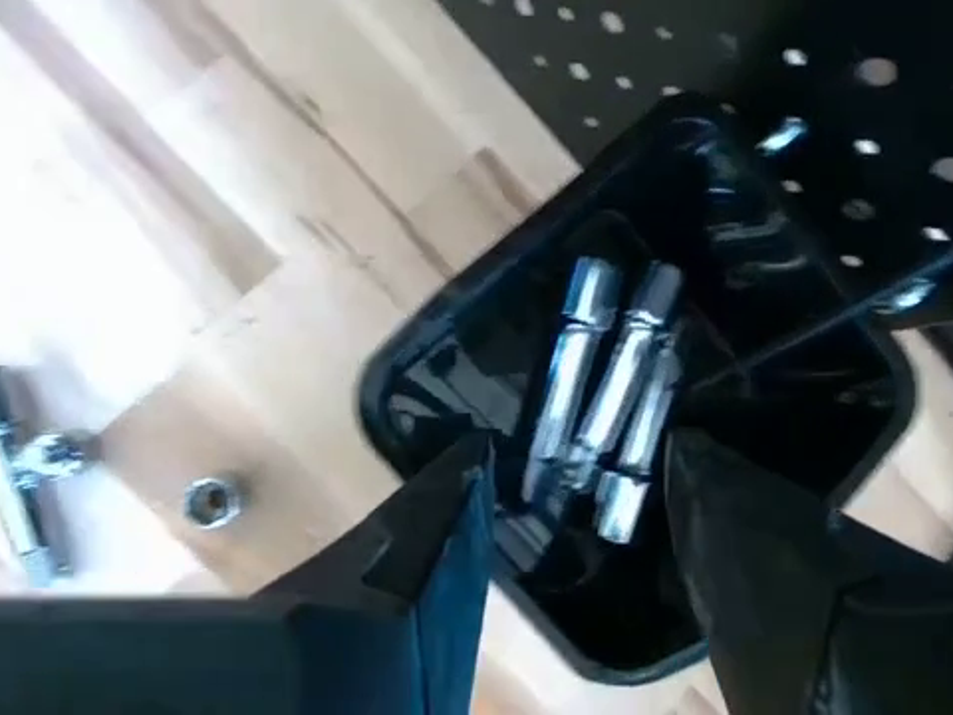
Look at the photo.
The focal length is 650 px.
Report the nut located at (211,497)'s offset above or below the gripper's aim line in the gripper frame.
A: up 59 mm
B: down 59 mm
B: down 59 mm

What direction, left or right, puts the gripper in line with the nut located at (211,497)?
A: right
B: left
B: left

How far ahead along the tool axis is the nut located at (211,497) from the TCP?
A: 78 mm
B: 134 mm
A: 78 mm

